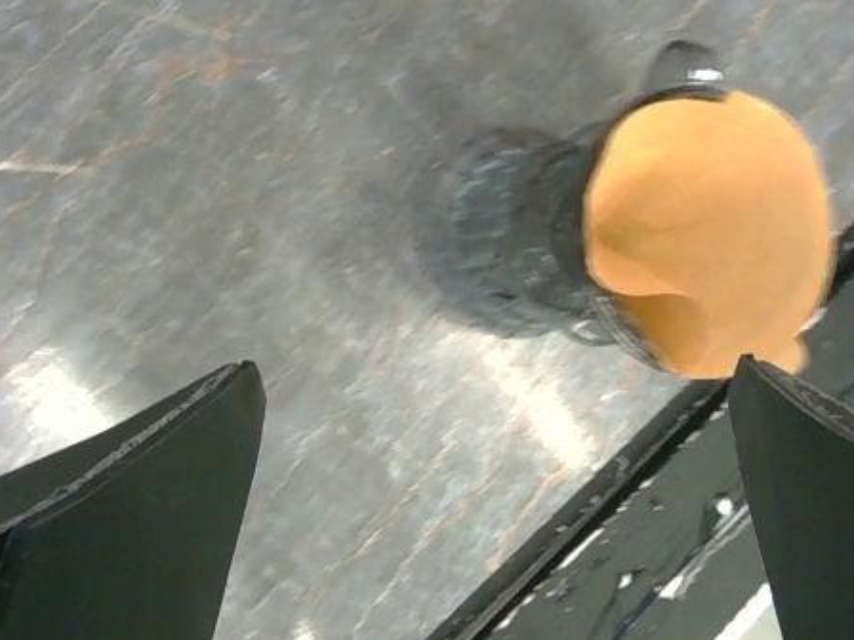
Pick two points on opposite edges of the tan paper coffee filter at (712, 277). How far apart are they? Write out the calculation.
True size ≈ 9.6 cm
Edges: (696, 99), (721, 376)
Apparent size = sqrt((721 - 696)^2 + (376 - 99)^2) = 278 px
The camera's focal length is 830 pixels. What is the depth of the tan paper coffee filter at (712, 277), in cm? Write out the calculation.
Distance = focal length * true size / apparent size = 830 * 9.6 / 278 = 28.7 cm
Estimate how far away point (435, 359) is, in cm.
43.8
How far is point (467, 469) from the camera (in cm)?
44.8
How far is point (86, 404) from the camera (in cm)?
37.3
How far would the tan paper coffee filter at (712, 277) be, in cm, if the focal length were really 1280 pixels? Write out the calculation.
Distance = focal length * true size / apparent size = 1280 * 9.6 / 278 = 44.2 cm
